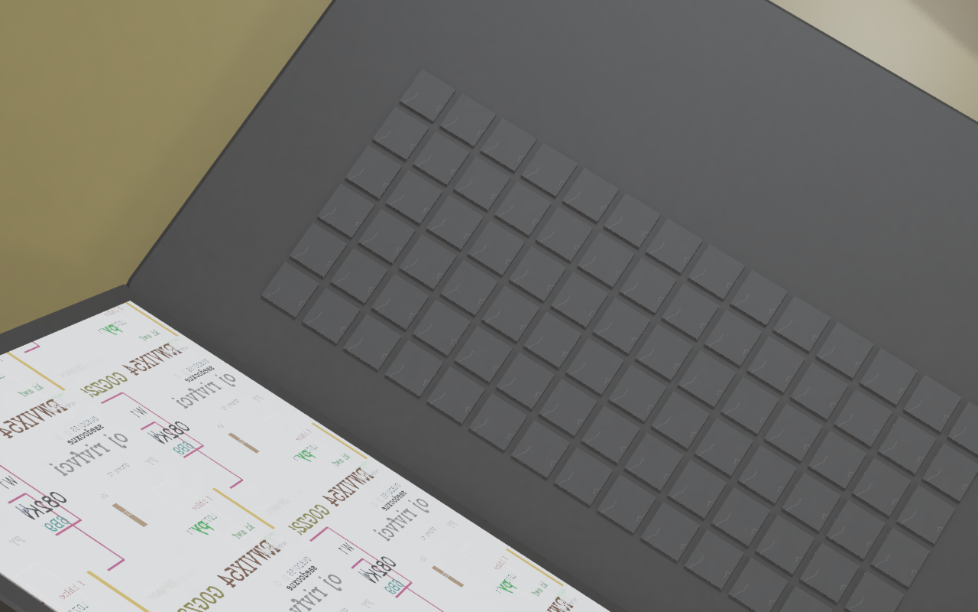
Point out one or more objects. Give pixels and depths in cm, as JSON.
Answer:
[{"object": "laptop", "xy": [527, 336], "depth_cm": 77.2}]

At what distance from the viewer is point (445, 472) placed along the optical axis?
758mm

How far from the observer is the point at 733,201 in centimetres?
78.7

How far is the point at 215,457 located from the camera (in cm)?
69.2

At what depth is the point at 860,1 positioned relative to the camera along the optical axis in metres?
0.82

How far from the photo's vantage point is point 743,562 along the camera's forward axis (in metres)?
0.75

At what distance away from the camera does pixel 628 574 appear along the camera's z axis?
747 millimetres

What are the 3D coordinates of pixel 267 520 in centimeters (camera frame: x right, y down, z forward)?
(-7.3, 7.1, 67.1)

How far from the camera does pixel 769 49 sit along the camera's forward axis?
80.4 cm

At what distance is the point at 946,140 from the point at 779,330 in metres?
0.10

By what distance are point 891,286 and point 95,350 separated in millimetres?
300

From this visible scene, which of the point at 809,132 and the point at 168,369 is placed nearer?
the point at 168,369

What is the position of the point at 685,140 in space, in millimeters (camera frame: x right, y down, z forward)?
(77, -65, 794)

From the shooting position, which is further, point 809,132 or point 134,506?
point 809,132

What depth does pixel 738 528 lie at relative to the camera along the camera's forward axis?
2.462 ft

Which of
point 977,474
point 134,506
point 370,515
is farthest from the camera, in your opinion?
point 977,474

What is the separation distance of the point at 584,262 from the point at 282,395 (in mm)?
126

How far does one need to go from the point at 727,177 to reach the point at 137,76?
23.9 cm
